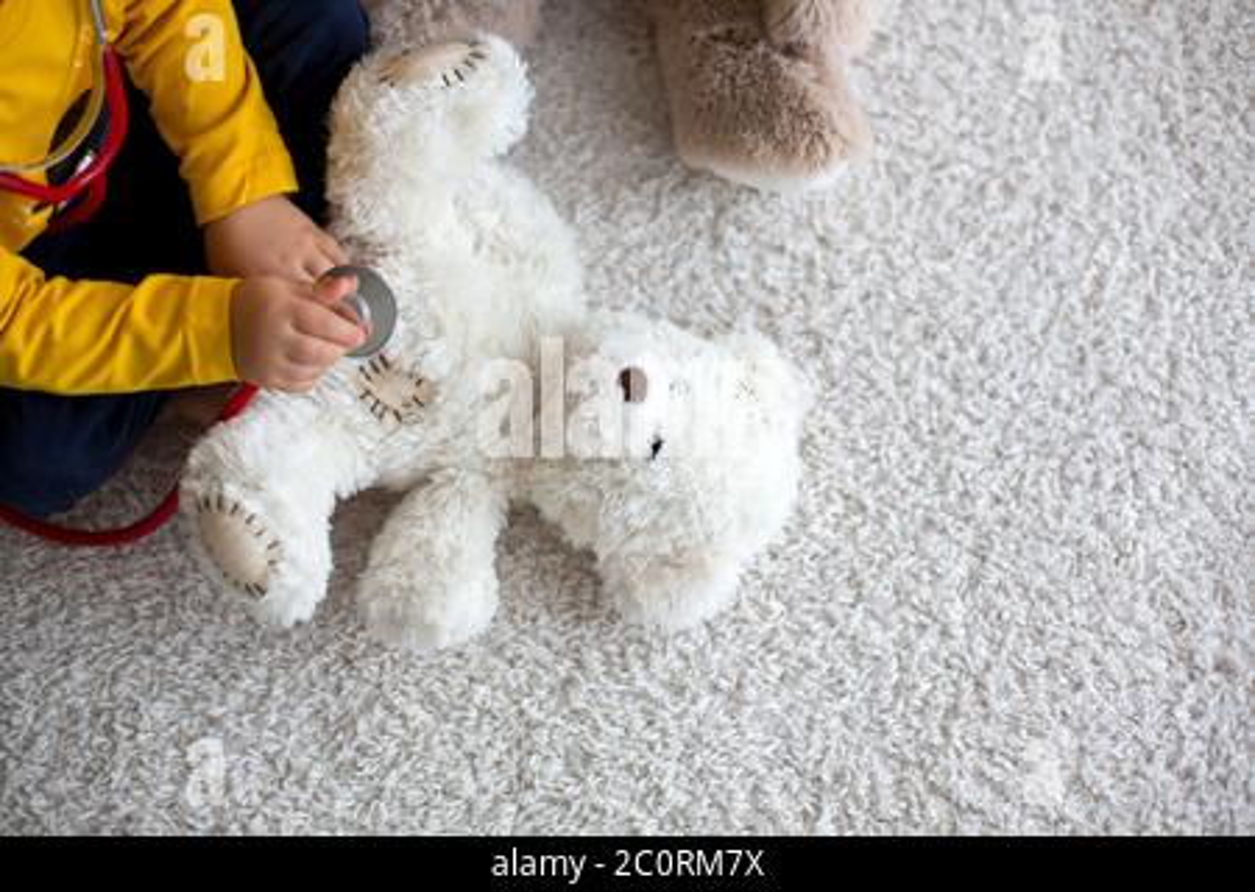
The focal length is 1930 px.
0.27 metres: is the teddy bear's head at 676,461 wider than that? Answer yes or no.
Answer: no
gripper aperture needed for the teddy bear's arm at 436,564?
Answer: 0.066 metres
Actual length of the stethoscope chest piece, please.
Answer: 0.043 metres
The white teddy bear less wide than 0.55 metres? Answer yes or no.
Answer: yes
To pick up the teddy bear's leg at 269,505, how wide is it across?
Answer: 0.086 metres
